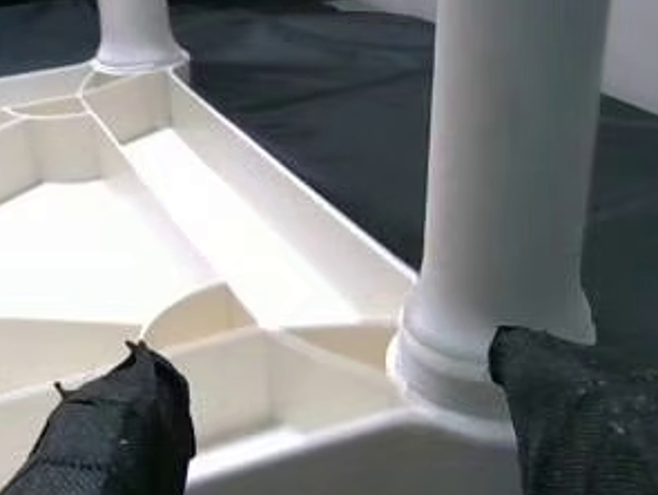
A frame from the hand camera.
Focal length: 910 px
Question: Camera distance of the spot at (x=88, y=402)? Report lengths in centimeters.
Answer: 8.5

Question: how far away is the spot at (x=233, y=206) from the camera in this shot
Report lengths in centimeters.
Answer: 38.0

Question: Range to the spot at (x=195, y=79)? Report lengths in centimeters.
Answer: 55.9

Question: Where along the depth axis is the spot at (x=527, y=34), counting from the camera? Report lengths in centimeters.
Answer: 18.3

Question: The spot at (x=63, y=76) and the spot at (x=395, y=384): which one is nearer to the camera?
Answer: spot at (x=395, y=384)

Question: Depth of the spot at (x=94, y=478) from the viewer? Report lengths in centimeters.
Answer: 7.2

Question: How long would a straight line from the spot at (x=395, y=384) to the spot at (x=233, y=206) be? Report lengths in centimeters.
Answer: 18.6

